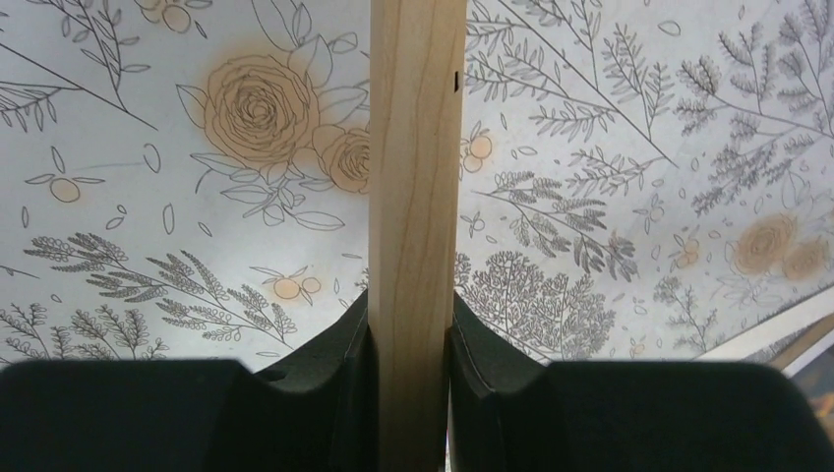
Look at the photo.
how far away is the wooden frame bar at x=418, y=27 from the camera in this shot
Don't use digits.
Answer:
Eight centimetres
